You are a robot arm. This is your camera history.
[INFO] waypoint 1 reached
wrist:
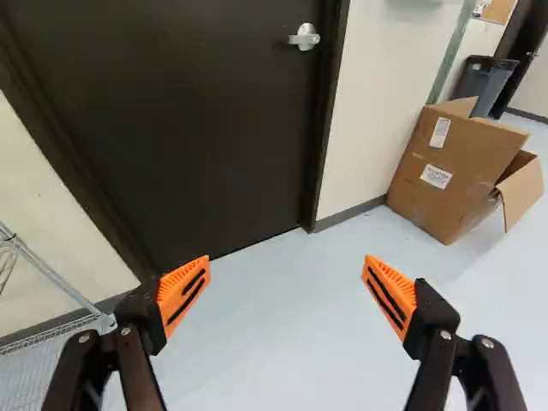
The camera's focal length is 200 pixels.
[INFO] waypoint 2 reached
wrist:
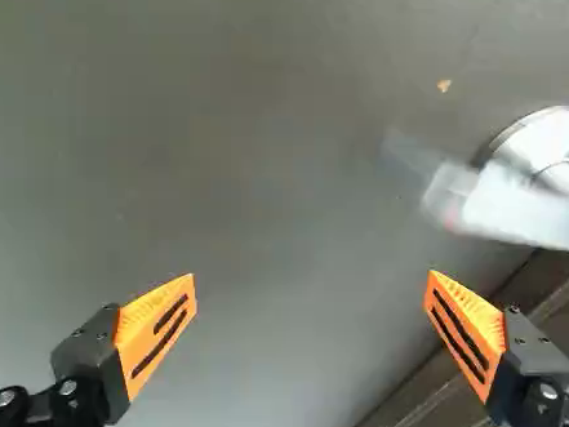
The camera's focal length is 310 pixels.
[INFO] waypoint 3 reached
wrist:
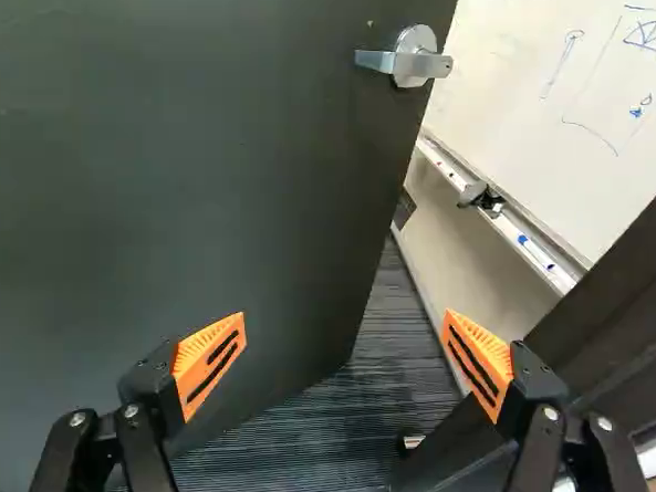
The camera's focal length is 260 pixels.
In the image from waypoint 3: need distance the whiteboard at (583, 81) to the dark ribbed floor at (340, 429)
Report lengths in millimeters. ~1152 mm.
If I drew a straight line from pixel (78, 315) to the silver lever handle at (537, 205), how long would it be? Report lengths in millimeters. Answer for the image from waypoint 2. ~363 mm.
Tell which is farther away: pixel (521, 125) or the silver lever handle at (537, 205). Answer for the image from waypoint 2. Pixel (521, 125).
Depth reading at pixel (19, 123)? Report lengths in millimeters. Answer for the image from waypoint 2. ~186 mm.
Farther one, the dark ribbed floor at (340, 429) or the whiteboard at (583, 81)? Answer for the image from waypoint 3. The dark ribbed floor.
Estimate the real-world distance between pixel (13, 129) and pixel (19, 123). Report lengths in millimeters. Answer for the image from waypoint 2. ~7 mm.
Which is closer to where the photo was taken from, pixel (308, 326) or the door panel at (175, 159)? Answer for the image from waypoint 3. The door panel at (175, 159).
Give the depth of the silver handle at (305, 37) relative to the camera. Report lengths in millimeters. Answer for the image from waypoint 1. ~675 mm.
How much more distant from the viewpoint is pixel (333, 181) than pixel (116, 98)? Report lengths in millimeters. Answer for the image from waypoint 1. ~566 mm.
